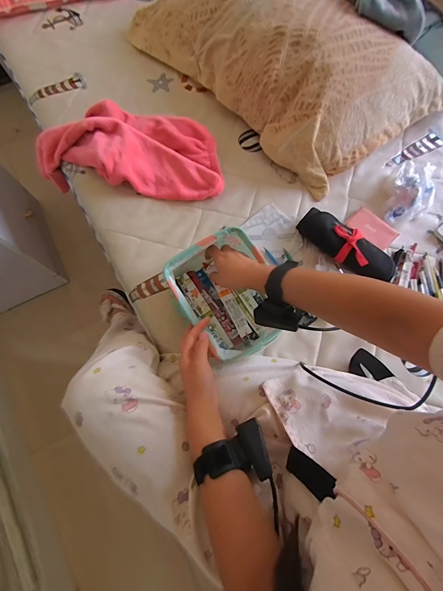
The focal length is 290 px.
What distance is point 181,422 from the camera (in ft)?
1.306

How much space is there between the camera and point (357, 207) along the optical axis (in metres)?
0.651

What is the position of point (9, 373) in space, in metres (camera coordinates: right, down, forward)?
(-0.700, 0.259, 0.958)

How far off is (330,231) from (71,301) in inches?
36.72

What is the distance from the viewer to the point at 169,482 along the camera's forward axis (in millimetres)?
362

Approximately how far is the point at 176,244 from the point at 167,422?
38.1 centimetres

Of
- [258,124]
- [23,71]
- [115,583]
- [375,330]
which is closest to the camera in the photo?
[375,330]

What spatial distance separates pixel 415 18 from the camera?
0.598m

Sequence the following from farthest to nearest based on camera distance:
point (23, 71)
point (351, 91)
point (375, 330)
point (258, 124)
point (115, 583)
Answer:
point (115, 583)
point (23, 71)
point (258, 124)
point (351, 91)
point (375, 330)

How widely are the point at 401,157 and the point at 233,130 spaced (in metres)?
0.413

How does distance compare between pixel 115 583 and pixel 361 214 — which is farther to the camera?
pixel 115 583

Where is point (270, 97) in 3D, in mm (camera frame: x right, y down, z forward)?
(107, -429, 630)

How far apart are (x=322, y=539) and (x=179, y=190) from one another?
632mm

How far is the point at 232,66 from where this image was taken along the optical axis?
0.661m

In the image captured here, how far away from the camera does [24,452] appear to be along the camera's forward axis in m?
0.856

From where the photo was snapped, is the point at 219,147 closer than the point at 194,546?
No

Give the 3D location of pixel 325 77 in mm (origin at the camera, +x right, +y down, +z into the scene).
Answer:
(211, -442, 589)

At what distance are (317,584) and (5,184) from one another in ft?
3.769

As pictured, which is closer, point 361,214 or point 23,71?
point 361,214

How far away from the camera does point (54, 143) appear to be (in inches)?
26.32

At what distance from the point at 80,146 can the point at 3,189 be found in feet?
1.288

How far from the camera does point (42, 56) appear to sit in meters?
0.787

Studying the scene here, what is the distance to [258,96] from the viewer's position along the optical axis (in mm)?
650
